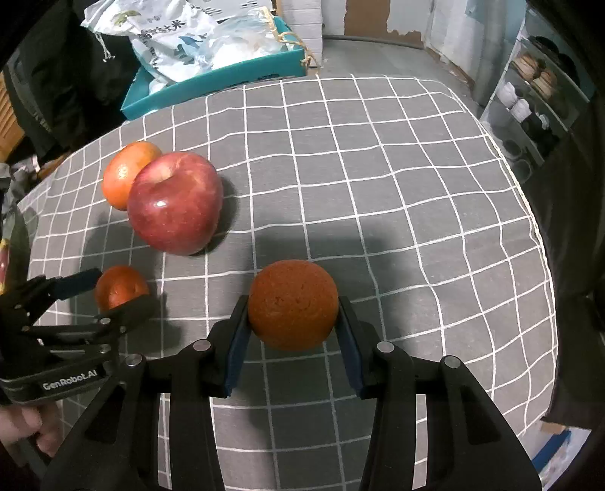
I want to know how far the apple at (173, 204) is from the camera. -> That's 12.1 cm.
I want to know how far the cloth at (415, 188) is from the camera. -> That's 16.8 cm.
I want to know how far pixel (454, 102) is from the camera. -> That's 17.9 cm.
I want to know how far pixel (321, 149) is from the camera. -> That's 19.5 cm.
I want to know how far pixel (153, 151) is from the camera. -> That's 15.8 cm.
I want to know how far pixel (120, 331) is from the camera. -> That's 10.5 cm.
